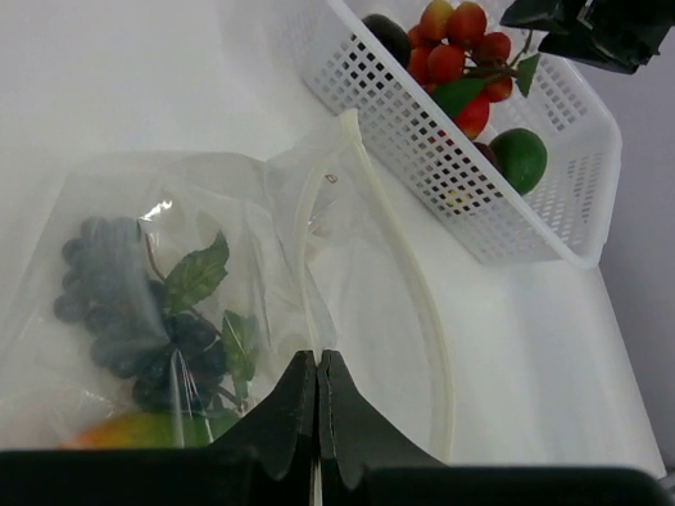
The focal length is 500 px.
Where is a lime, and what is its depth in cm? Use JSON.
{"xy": [520, 150], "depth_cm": 52.4}
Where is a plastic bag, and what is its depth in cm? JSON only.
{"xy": [184, 272], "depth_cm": 38.0}
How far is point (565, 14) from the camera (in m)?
0.361
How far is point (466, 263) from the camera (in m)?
0.518
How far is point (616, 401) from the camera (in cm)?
59.1
